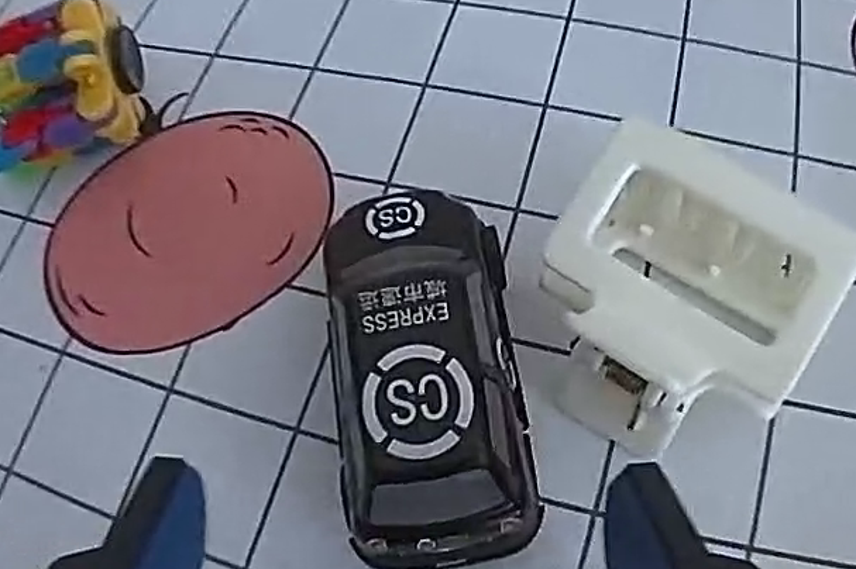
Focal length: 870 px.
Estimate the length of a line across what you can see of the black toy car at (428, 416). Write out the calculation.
True size ≈ 6.3 cm
Edges: (395, 190), (450, 568)
Size in the image = √((450 - 395)² + (568 - 190)²) = 382 px
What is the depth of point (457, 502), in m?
0.122
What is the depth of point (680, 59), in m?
0.182
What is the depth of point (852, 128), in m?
0.166
